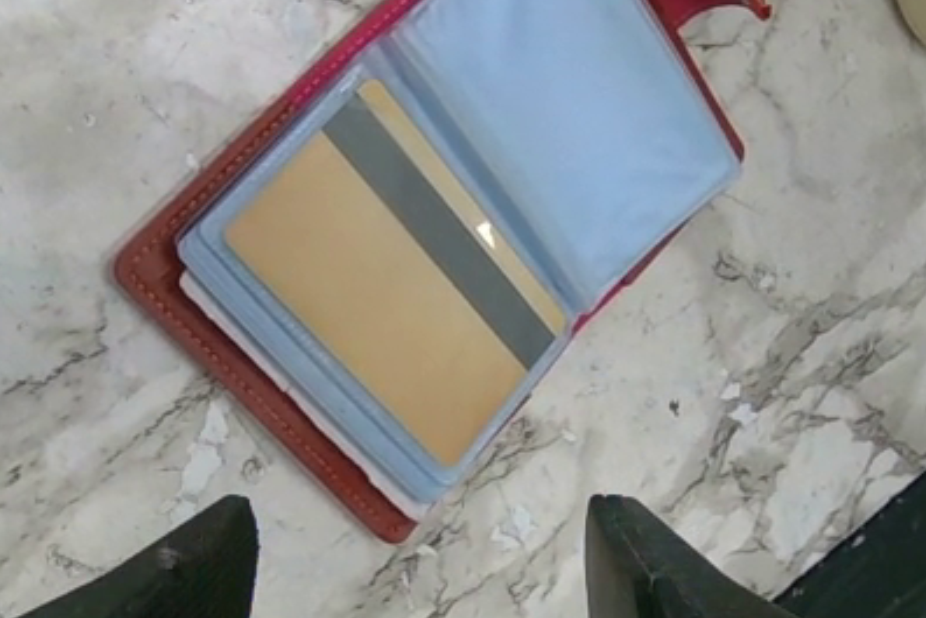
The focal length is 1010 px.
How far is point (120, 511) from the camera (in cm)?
23.4
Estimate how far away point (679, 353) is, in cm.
31.9
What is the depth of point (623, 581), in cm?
11.7
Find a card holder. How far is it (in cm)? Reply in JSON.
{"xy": [518, 73], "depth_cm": 25.3}
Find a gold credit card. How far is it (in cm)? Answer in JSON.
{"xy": [367, 239], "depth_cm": 24.1}
